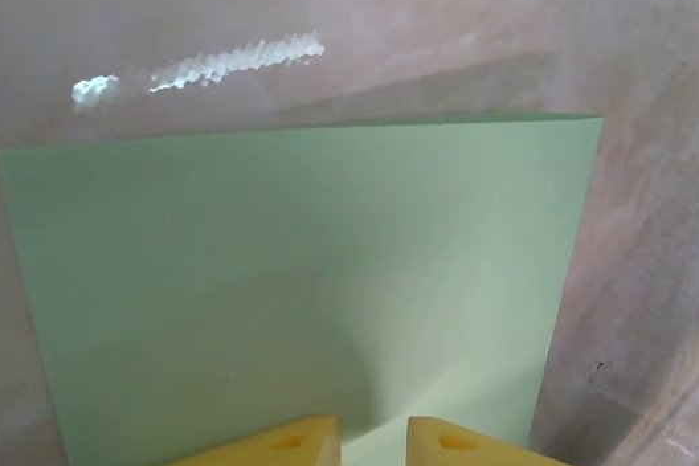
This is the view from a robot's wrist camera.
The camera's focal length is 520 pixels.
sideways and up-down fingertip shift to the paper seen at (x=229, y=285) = Left 1.9 centimetres, up 3.6 centimetres.
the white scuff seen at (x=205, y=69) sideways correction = Left 2.0 centimetres.
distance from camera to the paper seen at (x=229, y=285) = 7.1 centimetres.
